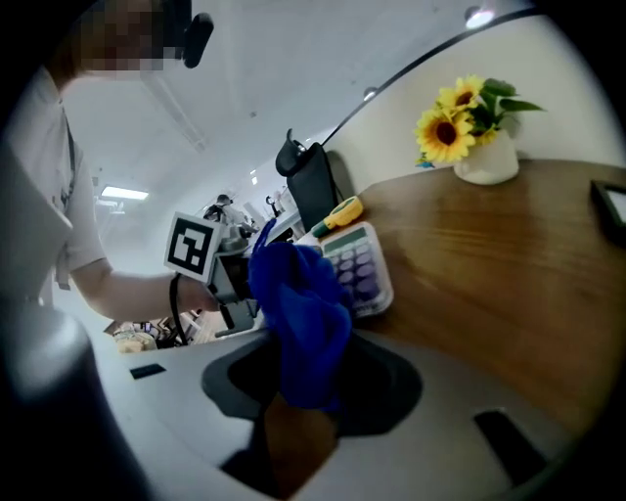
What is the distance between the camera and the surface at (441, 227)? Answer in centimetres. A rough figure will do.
approx. 15 centimetres
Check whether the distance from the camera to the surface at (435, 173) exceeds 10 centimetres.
yes
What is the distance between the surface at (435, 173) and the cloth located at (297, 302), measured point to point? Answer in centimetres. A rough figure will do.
approx. 44 centimetres
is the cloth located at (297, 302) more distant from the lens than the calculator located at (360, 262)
no
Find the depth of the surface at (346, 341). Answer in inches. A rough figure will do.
approx. 3 inches
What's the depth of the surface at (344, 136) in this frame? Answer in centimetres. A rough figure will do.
approx. 50 centimetres
